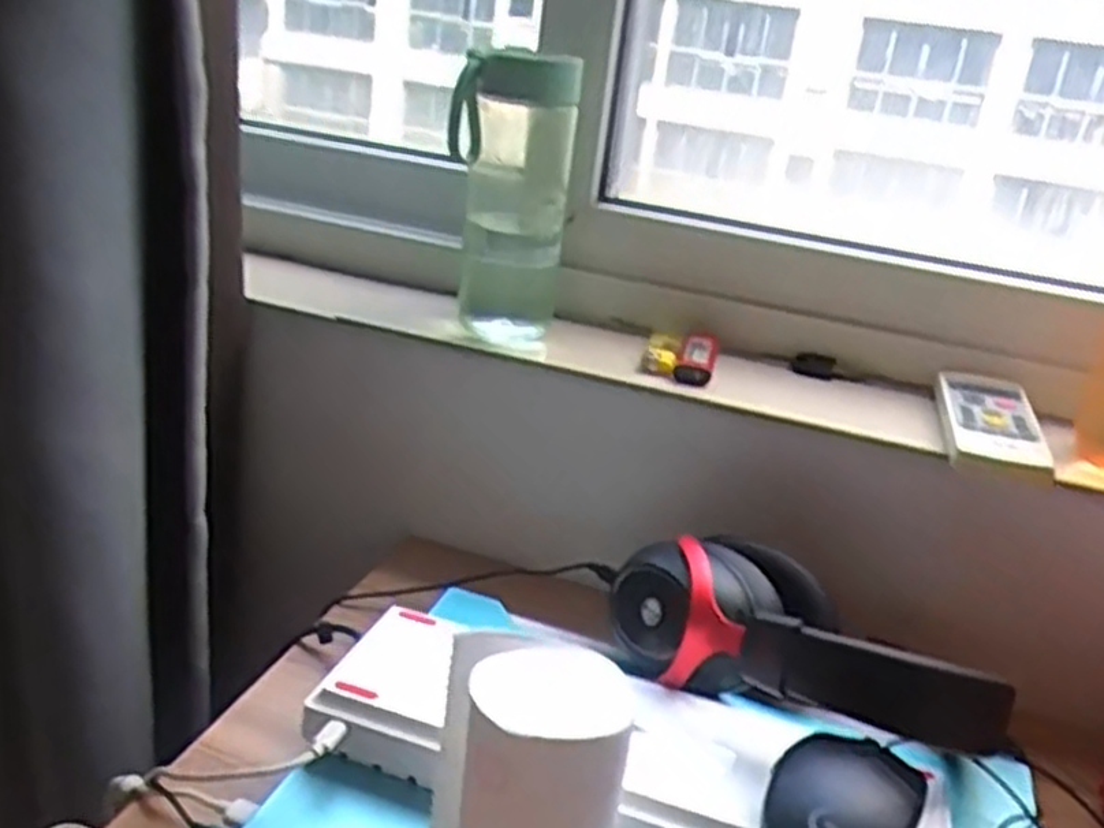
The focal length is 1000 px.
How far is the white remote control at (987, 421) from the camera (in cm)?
61.9
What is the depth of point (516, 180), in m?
0.659
